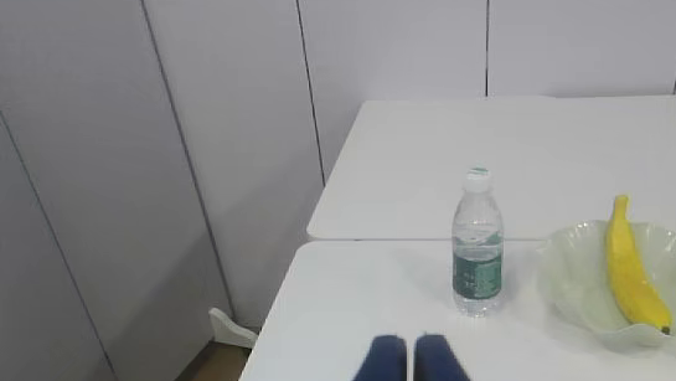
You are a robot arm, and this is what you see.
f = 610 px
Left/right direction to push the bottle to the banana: right.
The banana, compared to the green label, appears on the right side in the image.
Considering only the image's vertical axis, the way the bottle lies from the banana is up.
